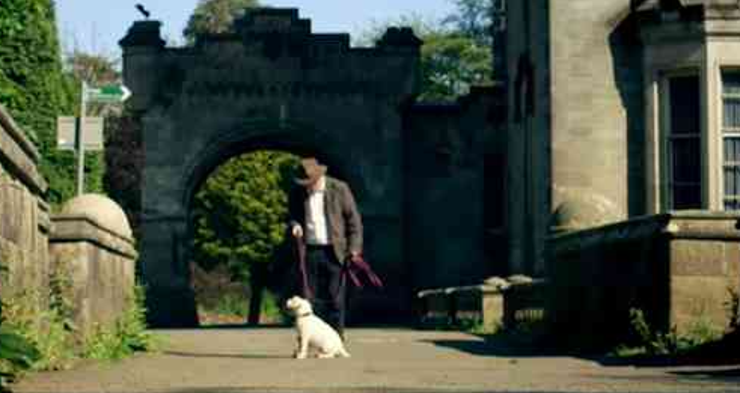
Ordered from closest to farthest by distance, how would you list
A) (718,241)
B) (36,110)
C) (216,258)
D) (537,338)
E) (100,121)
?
(718,241)
(537,338)
(100,121)
(36,110)
(216,258)

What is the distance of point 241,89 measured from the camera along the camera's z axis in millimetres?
34330

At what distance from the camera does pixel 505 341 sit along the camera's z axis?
631 inches

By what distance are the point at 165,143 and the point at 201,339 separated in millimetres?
17971

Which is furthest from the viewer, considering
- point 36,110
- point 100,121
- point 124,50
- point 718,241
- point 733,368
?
point 124,50

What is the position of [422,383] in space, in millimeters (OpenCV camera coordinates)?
(285, 1012, 8027)

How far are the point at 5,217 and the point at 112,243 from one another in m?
3.78

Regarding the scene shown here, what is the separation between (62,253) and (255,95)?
24222 millimetres

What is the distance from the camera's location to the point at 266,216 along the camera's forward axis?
5130cm

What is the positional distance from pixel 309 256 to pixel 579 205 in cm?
456

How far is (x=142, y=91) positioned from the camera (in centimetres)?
3452

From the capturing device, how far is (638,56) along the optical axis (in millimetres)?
21240

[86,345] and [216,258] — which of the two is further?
[216,258]

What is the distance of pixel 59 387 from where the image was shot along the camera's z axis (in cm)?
731

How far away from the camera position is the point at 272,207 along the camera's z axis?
2042 inches

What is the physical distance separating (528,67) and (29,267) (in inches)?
573

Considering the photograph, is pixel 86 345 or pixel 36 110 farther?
pixel 36 110

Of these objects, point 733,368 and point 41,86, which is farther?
point 41,86

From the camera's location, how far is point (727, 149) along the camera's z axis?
809 inches

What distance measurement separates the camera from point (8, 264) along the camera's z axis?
8.28 meters

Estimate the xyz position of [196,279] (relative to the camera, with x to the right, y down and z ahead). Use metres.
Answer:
(-7.02, 3.36, 59.78)

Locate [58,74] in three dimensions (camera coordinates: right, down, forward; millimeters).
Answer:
(-5445, -2132, 25678)

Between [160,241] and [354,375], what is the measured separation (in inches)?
992
